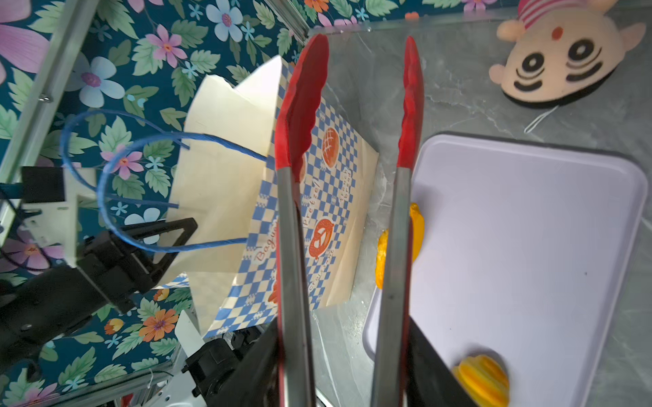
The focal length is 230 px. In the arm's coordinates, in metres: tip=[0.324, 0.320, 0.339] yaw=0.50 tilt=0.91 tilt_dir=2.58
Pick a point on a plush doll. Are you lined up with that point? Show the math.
Plush doll: pixel (571, 47)
Going straight down, the gripper lands at: (338, 326)
Offset right in the picture ≈ 0.177 m
Offset up in the picture ≈ 0.250 m
Picture right, in the arm's axes = (cos(yaw), sin(yaw)) = (cos(0.50), sin(0.50)) = (0.878, 0.479)
Picture up, in the arm's axes = (-sin(yaw), cos(yaw)) = (-0.479, 0.878)
Move = offset right × picture right + offset up × picture up = 0.177 × (0.878, 0.479) + 0.250 × (-0.479, 0.878) = (0.036, 0.304) m
New position = tip + move = (0.324, 0.320) + (0.036, 0.304) = (0.360, 0.624) m
Distance to move = √(0.036² + 0.304²) = 0.306 m
Lined up (within 0.02 m)? 0.306 ≥ 0.02, so no
